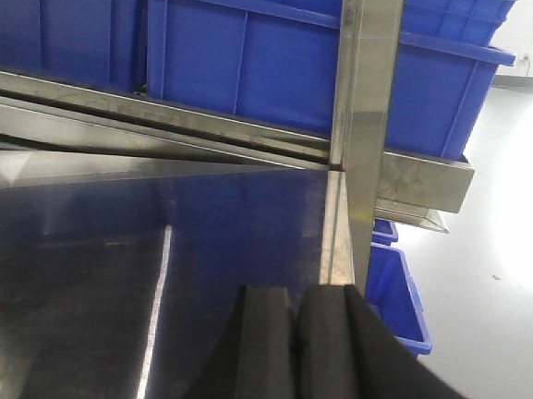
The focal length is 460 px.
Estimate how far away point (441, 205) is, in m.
0.615
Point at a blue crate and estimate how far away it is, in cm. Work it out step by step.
Pixel: (442, 75)
Edges: (437, 156), (458, 42)
Size in pixels = sqrt((458 - 437)**2 + (156 - 42)**2) = 116 px
Actual size ~ 14.7 cm
Depth = focal length * actual size / size in pixels = 460 * 14.7 / 116 = 58.3 cm
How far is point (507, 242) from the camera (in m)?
2.148
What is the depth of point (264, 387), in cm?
8.0
